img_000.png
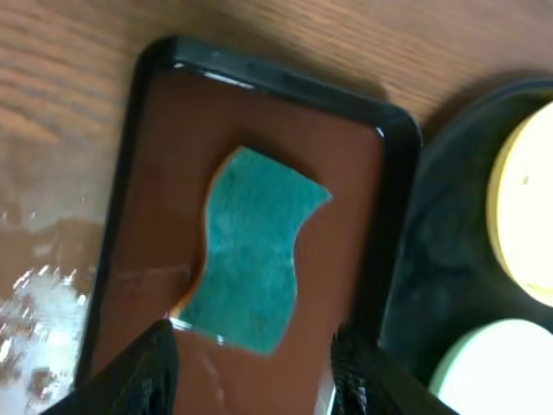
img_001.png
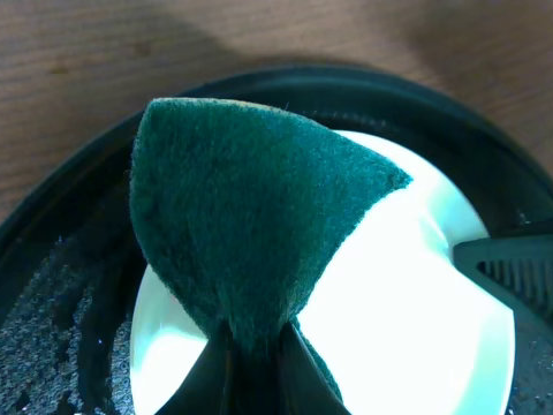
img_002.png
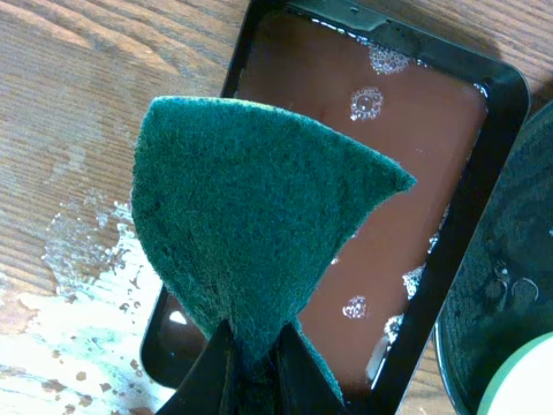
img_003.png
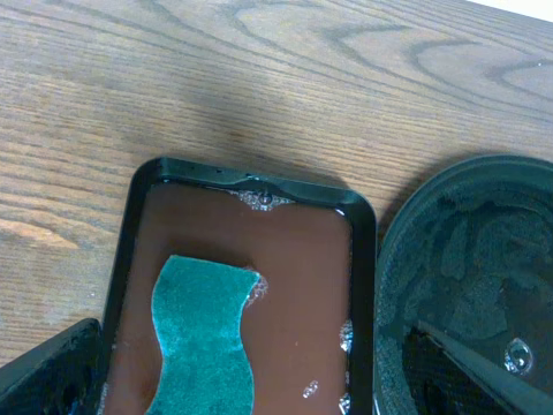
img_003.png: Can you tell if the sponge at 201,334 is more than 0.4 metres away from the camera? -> Nope.
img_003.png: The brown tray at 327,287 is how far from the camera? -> 0.31 metres.
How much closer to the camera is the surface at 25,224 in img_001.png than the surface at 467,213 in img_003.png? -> 0.23 metres.
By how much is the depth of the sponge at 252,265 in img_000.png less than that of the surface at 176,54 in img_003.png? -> 0.11 metres.
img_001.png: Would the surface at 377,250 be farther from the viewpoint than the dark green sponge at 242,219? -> Yep.
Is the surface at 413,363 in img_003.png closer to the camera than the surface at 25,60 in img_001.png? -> Yep.
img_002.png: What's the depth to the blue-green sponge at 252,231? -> 0.09 metres.
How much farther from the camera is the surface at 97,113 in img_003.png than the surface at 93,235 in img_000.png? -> 0.08 metres.
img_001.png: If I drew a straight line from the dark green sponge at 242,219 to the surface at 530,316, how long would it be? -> 0.15 metres.
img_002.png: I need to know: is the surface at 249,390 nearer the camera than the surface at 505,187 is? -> Yep.
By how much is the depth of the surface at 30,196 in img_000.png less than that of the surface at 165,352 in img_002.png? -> 0.06 metres.
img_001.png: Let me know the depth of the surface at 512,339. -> 0.21 metres.
